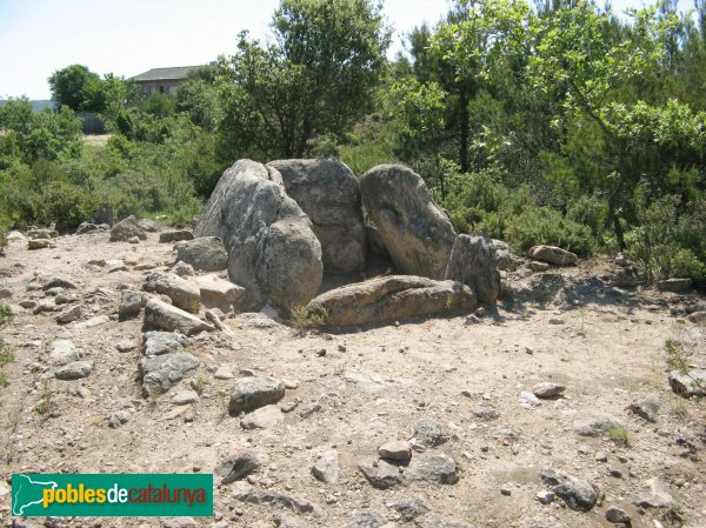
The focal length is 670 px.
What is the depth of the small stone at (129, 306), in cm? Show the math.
Edges: (129, 289), (129, 318)
Physical size: about 26.5 cm
Size in pixels = 318 - 289 = 29 px
Distance from the camera = focal length * physical size / size in pixels = 670 * 26.5 / 29 = 612.2 cm
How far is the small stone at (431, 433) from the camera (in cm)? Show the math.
Edges: (411, 436), (447, 436)
Physical size: about 23.9 cm
Size in pixels = 447 - 411 = 36 px
Distance from the camera = focal length * physical size / size in pixels = 670 * 23.9 / 36 = 444.8 cm
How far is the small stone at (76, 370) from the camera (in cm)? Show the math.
Edges: (54, 374), (93, 367)
Physical size: about 30.6 cm
Size in pixels = sqrt((93 - 54)^2 + (374 - 367)^2) = 40 px
Distance from the camera = focal length * physical size / size in pixels = 670 * 30.6 / 40 = 512.5 cm
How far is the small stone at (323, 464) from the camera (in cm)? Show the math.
Edges: (331, 449), (331, 484)
Physical size: about 21.3 cm
Size in pixels = 484 - 449 = 35 px
Distance from the camera = focal length * physical size / size in pixels = 670 * 21.3 / 35 = 407.7 cm
